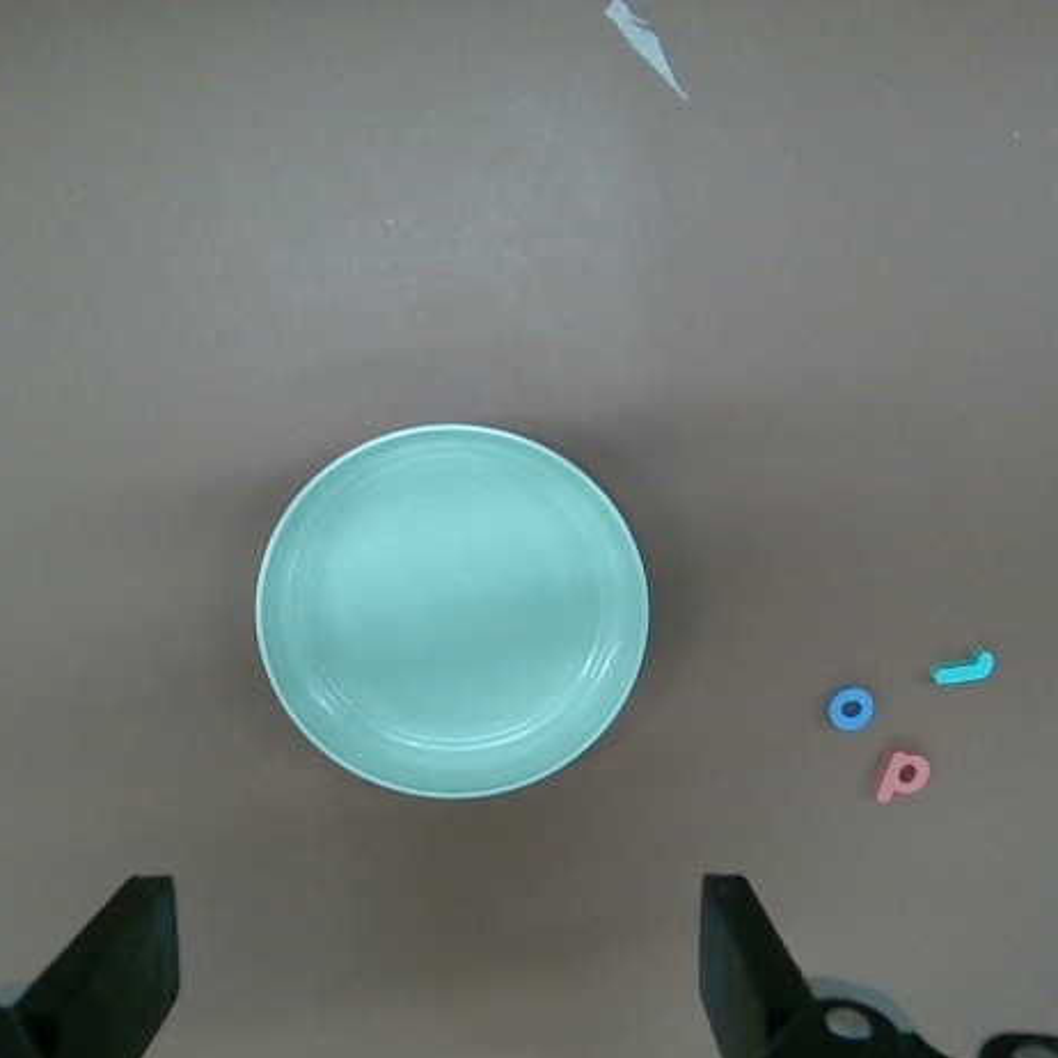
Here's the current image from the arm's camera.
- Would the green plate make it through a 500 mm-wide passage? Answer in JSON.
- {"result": true}
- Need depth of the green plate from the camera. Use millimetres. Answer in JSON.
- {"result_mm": 467}
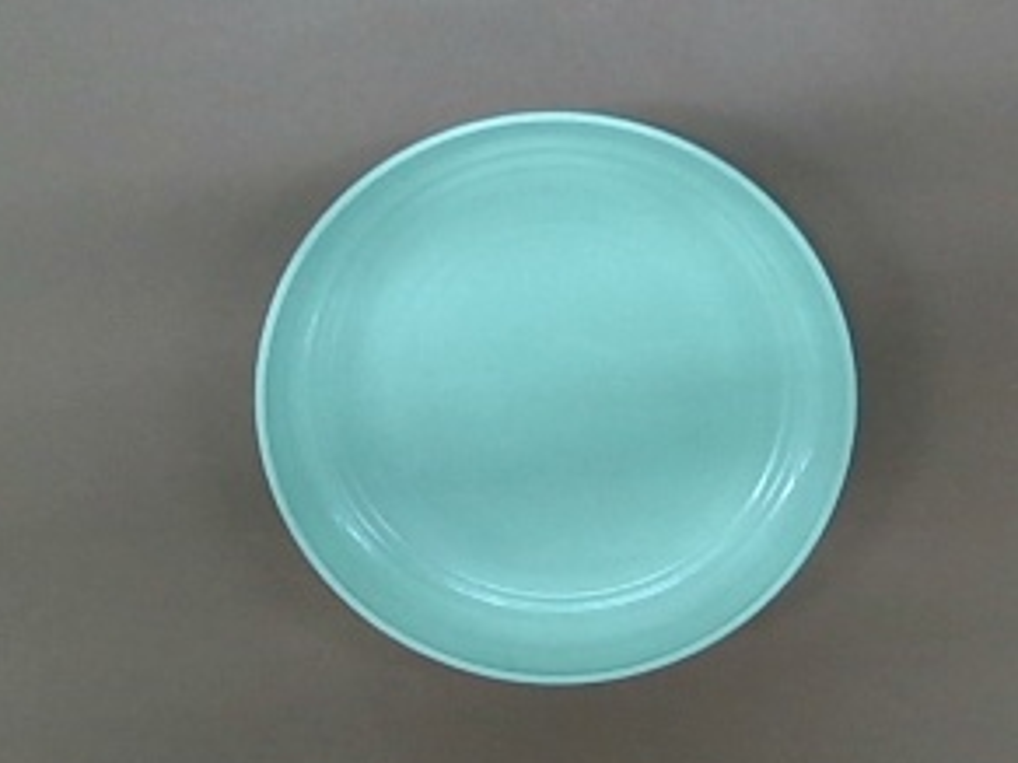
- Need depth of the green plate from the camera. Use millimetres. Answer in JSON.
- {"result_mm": 467}
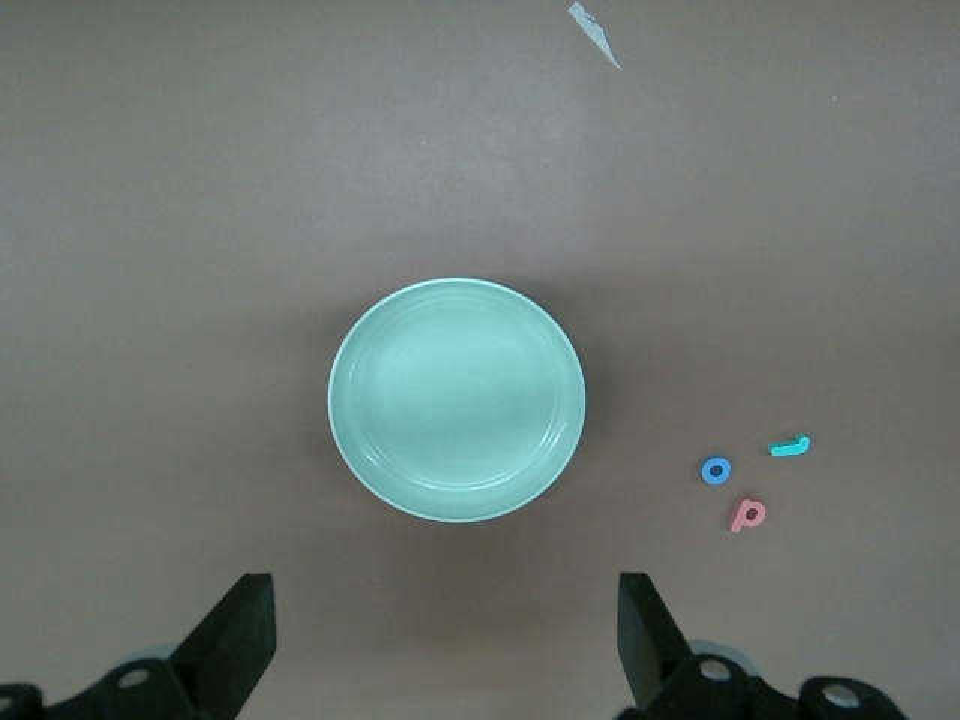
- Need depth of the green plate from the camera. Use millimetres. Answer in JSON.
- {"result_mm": 469}
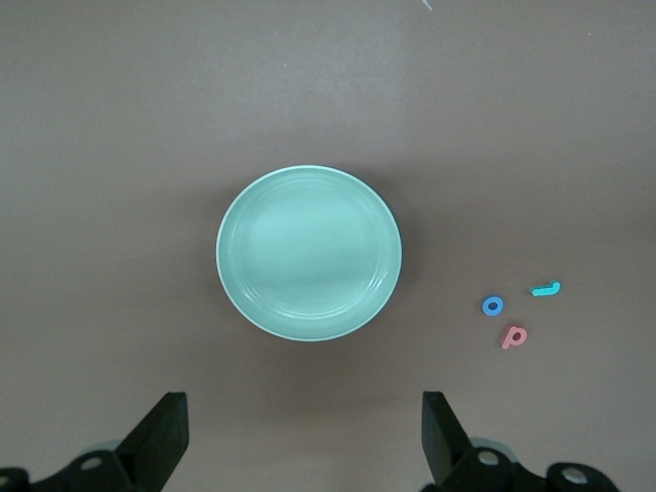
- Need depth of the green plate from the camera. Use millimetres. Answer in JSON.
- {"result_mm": 442}
